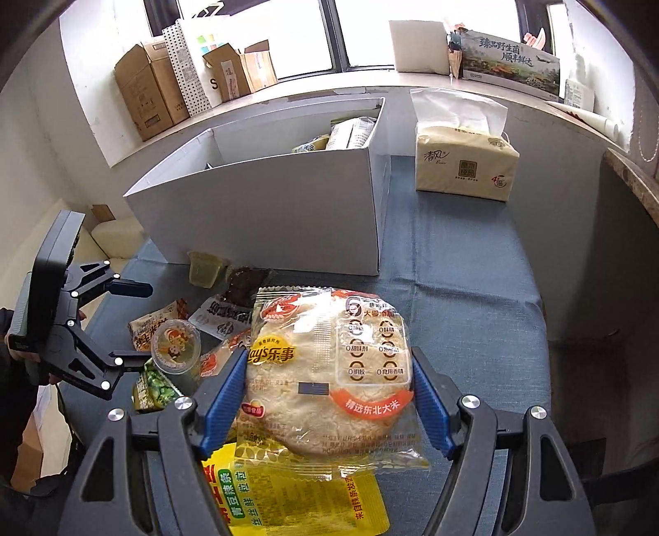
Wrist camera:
Is the point at (281, 304) nearer to the point the photo was taken from than the point at (227, 174)? yes
From the point at (227, 174), how far is the point at (199, 281)? approximately 13.0 cm
Which is farther out, the point at (421, 358) or the point at (152, 396)? the point at (152, 396)
Out of the point at (241, 176) and the point at (199, 281), which is closer in? the point at (241, 176)
Depth estimate for the point at (341, 182), please. approximately 16.0 cm
How far is the point at (421, 358) away from the point at (341, 182)? approximately 12.0 cm
